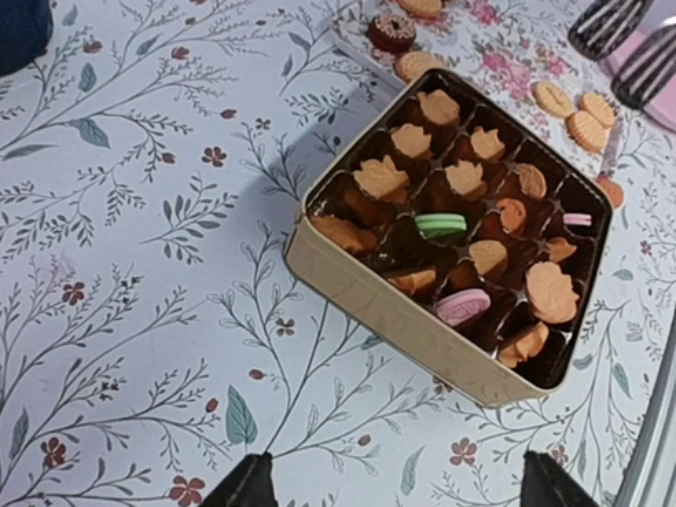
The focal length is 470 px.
If the camera wanted to lean toward the round golden cookie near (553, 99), which way would it lean, right or left? Answer: right
To line up the gripper with the round golden cookie, which way, right or left, should the round golden cookie be moved in the camera's view? Answer: left
